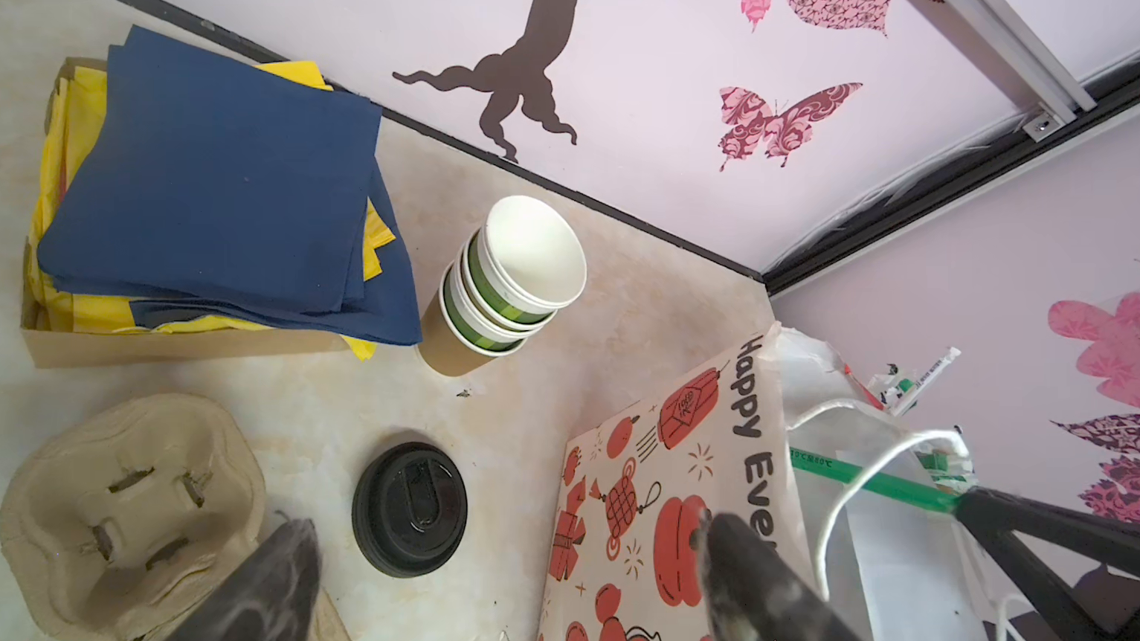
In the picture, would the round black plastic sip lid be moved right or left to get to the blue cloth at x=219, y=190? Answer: left
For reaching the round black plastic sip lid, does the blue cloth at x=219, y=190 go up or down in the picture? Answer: down
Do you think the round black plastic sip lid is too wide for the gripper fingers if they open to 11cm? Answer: no
